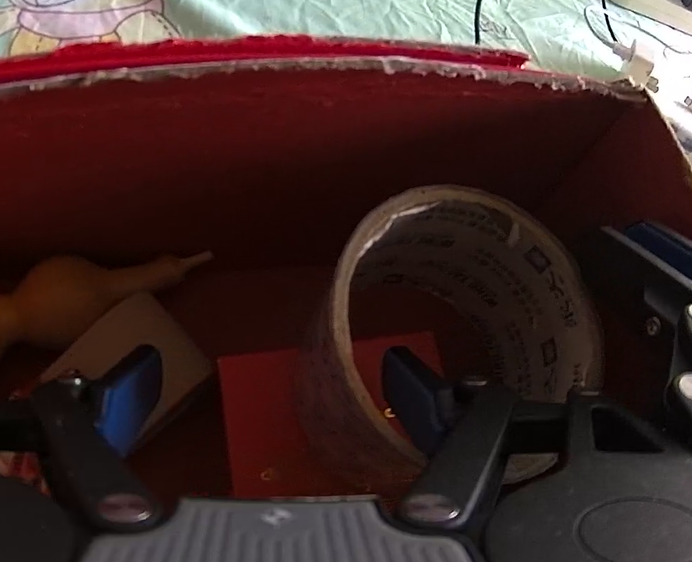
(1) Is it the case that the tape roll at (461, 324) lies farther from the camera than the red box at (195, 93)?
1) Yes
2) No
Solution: 1
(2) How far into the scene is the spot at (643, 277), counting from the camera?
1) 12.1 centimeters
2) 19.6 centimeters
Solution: 1
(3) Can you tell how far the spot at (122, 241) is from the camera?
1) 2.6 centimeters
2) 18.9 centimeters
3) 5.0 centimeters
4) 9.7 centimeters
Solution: 2
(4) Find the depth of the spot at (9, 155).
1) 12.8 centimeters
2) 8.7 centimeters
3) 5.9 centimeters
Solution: 1
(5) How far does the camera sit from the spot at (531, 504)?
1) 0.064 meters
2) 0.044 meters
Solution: 1
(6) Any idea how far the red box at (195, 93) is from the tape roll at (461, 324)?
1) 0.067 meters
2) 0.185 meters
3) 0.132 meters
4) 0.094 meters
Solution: 3
